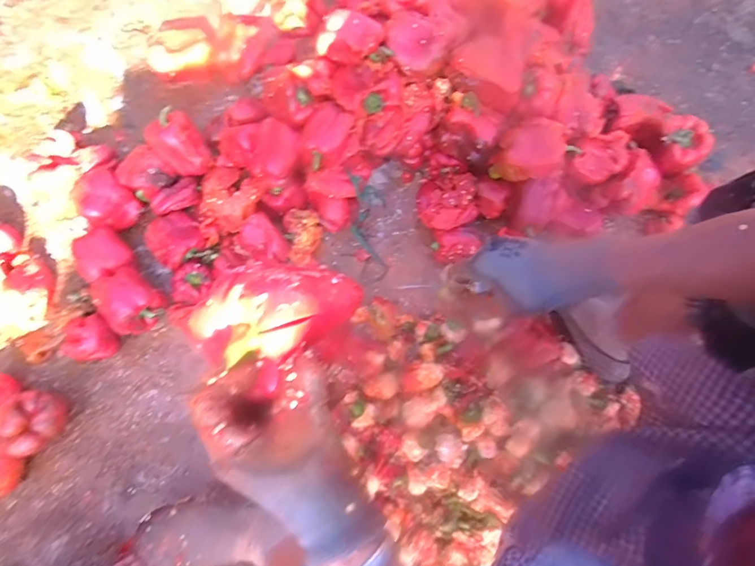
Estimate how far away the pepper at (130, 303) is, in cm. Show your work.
Opposite edges: (106, 275), (149, 330)
Real size ≈ 11.8 cm
Apparent size = √((149 − 106)² + (330 − 275)²) = 70 px
Focal length ≈ 440 px
Distance = focal length × real size ÷ apparent size = 440 × 11.8 ÷ 70 = 74.2 cm
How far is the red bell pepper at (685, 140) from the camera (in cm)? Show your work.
Opposite edges: (676, 114), (676, 174)
Real size ≈ 10.8 cm
Apparent size = 174 − 114 = 60 px
Distance = focal length × real size ÷ apparent size = 440 × 10.8 ÷ 60 = 79.2 cm
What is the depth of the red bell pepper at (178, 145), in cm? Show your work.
Opposite edges: (155, 119), (207, 171)
Real size ≈ 13.3 cm
Apparent size = √((207 − 155)² + (171 − 119)²) = 74 px
Distance = focal length × real size ÷ apparent size = 440 × 13.3 ÷ 74 = 79.1 cm
